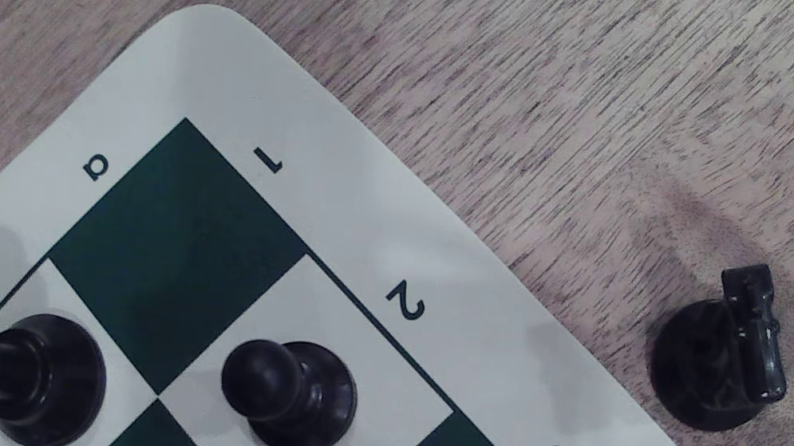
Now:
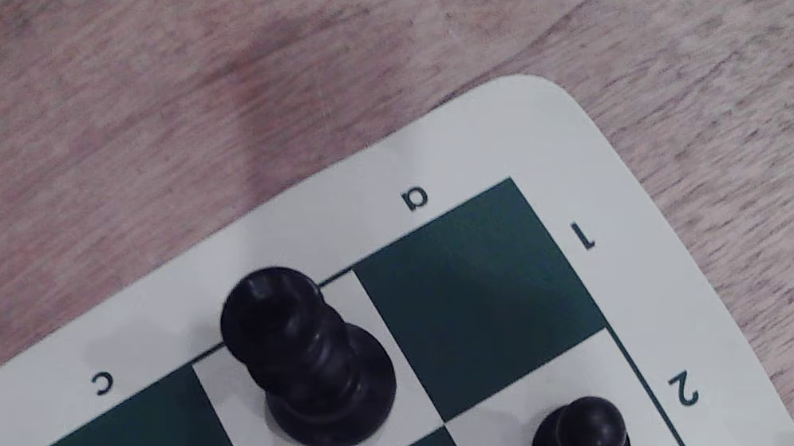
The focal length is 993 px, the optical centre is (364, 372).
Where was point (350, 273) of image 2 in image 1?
[46, 261]
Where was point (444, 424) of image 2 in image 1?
[157, 396]
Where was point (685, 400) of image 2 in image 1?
[410, 313]
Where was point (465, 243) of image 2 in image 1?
[150, 201]
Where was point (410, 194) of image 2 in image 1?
[91, 163]
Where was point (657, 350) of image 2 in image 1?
[368, 265]
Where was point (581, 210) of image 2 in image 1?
[264, 132]
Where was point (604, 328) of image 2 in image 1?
[305, 254]
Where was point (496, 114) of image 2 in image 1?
[166, 56]
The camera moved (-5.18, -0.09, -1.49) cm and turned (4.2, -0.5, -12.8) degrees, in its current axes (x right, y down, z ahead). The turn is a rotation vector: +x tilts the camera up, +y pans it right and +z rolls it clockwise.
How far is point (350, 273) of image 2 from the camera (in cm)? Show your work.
Same point in image 1: (46, 261)
Lens distortion: too large to triangulate
Depth ≈ 19.8 cm
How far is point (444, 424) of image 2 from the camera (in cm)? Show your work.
Same point in image 1: (157, 396)
Lens distortion: small
Without the rotation = (157, 396) rotated by (-4.2, 0.5, 12.8) degrees = (157, 423)
Disparity in x = 157 - 444 = -287 px
Pixels from centre = 157 - 364 = -207 px
Depth = (focal length · move right - pixels from centre · move ahead) / disparity = (993 · (-5.18) - (-207) · (-1.49)) / (-287) = (-5143.74 - 308.43) / (-287) = -5452.17 / (-287) = 19.0 cm
